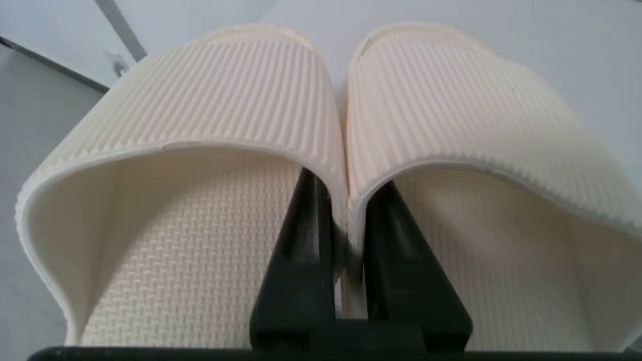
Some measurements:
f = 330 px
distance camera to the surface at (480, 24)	33.0 cm
